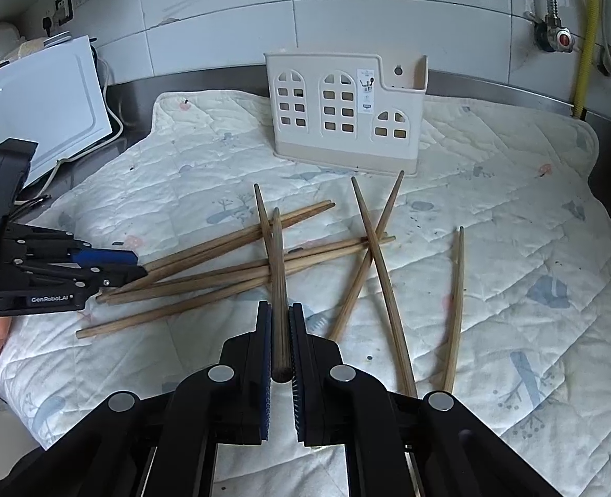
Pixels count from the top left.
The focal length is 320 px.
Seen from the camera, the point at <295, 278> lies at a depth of 0.24 meters.
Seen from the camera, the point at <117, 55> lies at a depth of 0.54 meters.
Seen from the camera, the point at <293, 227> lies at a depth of 0.30 meters.
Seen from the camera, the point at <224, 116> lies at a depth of 0.51 meters.
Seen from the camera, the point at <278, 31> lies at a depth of 0.43 meters.
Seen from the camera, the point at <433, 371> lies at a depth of 0.18 meters.
